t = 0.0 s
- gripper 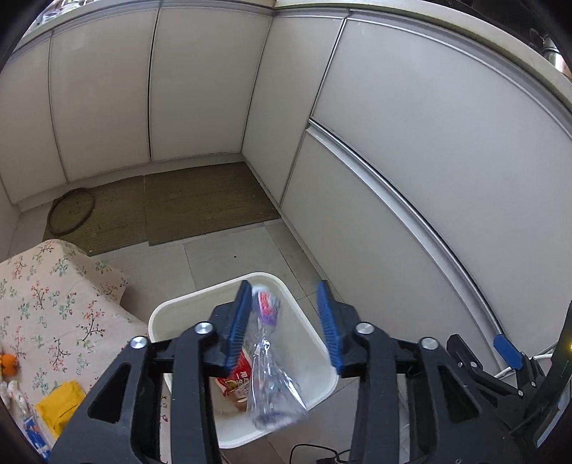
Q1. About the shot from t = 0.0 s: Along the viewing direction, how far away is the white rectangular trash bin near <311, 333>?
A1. roughly 30.3 centimeters

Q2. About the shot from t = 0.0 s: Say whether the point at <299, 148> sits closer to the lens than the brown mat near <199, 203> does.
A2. yes

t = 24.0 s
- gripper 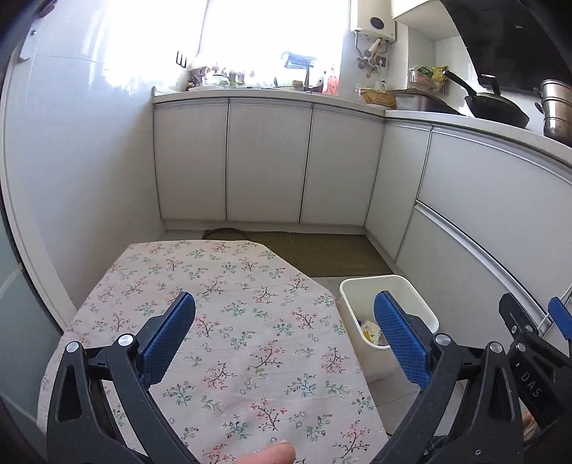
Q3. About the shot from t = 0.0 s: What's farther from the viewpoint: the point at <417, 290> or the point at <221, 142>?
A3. the point at <221, 142>

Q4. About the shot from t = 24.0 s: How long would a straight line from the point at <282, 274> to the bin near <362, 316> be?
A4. roughly 28.6 centimeters

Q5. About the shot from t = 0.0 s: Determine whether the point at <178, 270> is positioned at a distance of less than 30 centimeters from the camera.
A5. no

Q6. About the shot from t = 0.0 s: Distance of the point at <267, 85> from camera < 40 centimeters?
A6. no

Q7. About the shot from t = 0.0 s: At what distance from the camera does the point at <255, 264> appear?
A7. roughly 66.9 centimeters

